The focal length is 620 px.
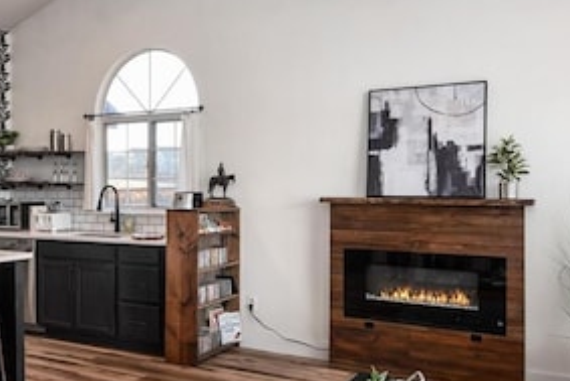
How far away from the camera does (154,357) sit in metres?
4.87

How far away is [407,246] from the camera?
4.49m

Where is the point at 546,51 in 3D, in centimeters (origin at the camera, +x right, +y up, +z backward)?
(170, 92, -426)

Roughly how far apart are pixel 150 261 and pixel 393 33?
260cm

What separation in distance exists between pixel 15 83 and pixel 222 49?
264 centimetres

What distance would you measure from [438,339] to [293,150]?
1.80 metres

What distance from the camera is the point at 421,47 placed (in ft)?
15.1

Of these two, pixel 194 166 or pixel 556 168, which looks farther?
pixel 194 166

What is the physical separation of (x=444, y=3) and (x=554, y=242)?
1817 millimetres

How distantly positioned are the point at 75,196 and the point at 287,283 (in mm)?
2457

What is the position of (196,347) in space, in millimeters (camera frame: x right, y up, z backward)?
(-692, -1203, -4689)

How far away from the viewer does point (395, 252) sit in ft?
15.0

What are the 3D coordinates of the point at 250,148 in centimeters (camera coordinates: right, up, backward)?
(-30, 36, -519)

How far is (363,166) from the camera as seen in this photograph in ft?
15.7

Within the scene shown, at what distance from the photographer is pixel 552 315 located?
4.27m

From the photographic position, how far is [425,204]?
4.41 m

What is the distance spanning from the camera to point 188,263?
4704 mm

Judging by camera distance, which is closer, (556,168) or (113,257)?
(556,168)

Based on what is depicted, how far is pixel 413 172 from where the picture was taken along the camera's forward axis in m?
4.57

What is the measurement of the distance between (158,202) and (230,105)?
3.89 feet
